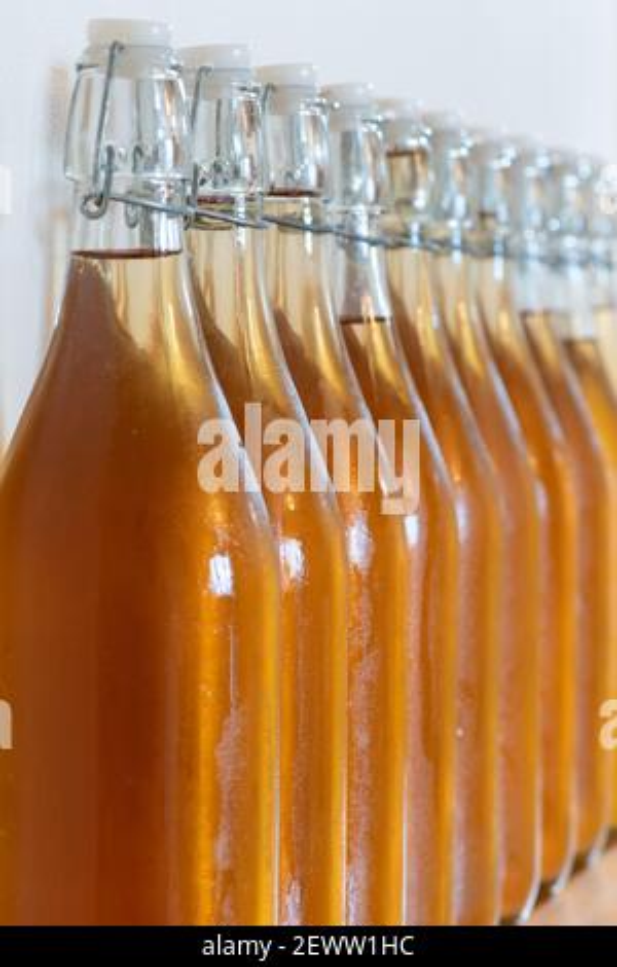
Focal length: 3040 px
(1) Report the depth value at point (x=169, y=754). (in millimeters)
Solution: 927
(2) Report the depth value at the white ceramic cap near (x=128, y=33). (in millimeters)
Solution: 938
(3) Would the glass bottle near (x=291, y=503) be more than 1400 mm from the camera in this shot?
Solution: No
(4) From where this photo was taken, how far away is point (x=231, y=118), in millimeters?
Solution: 982
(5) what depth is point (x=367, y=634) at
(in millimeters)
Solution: 1056
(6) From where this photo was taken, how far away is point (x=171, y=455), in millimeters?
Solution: 938
